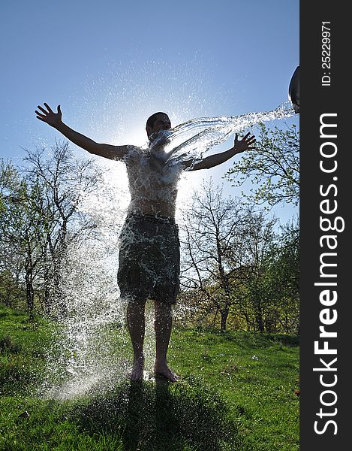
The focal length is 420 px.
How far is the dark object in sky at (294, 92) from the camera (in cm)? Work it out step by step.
Opposite edges: (297, 66), (297, 113)
Real size ≈ 31.3 cm
Size in pixels = 113 - 66 = 47 px
Distance from the camera = focal length × real size / size in pixels = 420 × 31.3 / 47 = 279.7 cm
